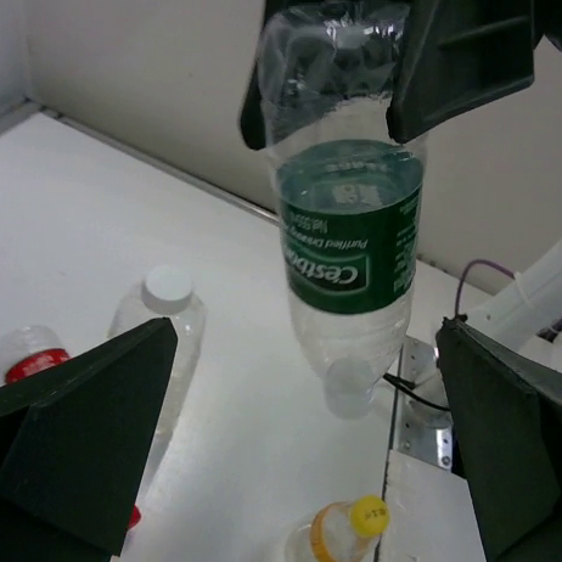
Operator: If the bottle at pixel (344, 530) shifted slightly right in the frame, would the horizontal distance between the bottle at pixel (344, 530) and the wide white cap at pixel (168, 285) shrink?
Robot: no
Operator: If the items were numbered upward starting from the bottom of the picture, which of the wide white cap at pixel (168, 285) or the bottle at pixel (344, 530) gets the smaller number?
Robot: the bottle
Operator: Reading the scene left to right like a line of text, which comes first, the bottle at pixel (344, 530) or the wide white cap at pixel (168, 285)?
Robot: the wide white cap
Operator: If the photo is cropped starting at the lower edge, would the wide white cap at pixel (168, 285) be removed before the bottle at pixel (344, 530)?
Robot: no
